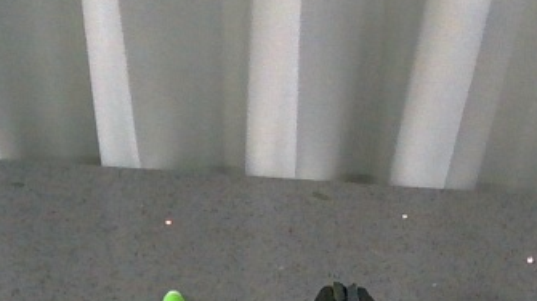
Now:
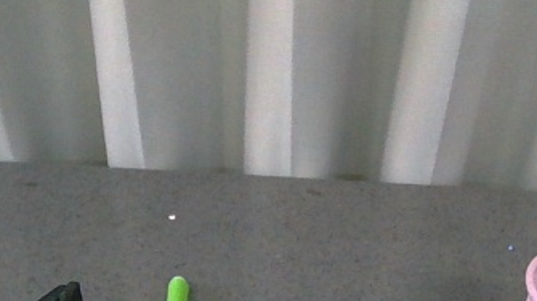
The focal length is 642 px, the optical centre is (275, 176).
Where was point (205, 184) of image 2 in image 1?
[204, 186]
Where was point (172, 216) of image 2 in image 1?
[168, 221]
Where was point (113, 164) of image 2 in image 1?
[106, 162]
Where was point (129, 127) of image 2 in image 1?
[123, 124]
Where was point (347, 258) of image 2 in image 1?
[355, 270]
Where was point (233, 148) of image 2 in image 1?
[234, 146]
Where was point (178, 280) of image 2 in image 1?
[174, 296]
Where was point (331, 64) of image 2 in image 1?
[340, 60]
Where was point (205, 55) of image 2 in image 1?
[206, 47]
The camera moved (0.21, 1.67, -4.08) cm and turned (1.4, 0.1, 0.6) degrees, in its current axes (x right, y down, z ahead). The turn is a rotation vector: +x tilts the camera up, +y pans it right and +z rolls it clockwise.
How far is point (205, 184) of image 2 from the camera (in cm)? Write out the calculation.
Match in image 1: (204, 186)
Lens distortion: small
With the camera's turn undone = (204, 186) rotated by (-1.4, -0.1, -0.6) degrees = (203, 202)
Parallax in y = 202 − 184 = 18 px
Pixels from centre = 202 − 176 = 26 px
Depth = (focal length × move down − pixels from centre × move ahead) / parallax = (642 × 1.67 − 26 × (-4.08)) / 18 = (1072.14 − (-106.08)) / 18 = 1178.22 / 18 = 65.5 cm
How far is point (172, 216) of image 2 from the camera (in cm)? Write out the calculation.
Match in image 1: (168, 221)
Lens distortion: small
With the camera's turn undone = (168, 221) rotated by (-1.4, -0.1, -0.6) degrees = (167, 238)
Parallax in y = 238 − 216 = 22 px
Pixels from centre = 238 − 176 = 62 px
Depth = (focal length × move down − pixels from centre × move ahead) / parallax = (642 × 1.67 − 62 × (-4.08)) / 22 = (1072.14 − (-252.96)) / 22 = 1325.1 / 22 = 60.2 cm
